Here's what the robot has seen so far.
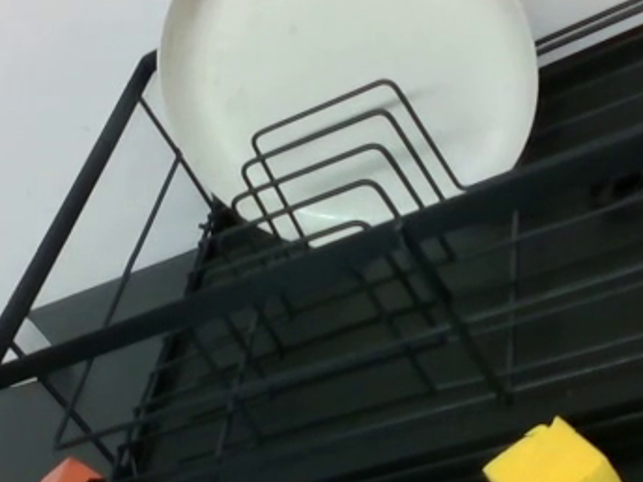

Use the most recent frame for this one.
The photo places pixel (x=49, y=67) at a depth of 77 cm.
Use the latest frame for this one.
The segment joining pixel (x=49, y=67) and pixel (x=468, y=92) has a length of 32 cm.
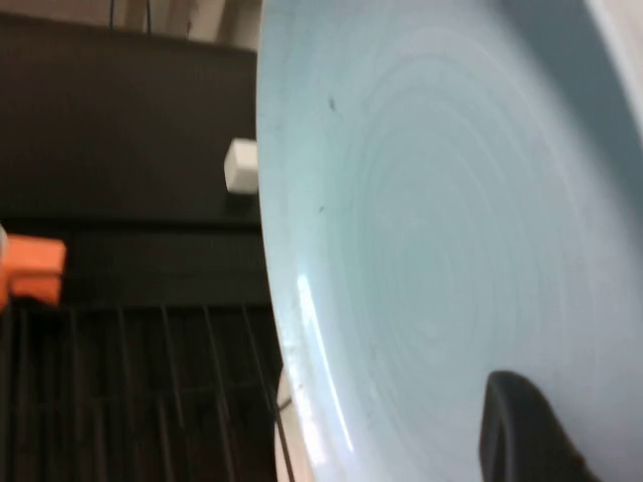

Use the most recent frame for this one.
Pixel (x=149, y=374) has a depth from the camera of 42 cm.
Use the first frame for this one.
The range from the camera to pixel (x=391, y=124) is 60 cm.
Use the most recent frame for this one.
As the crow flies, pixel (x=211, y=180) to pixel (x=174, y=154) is 4 cm.
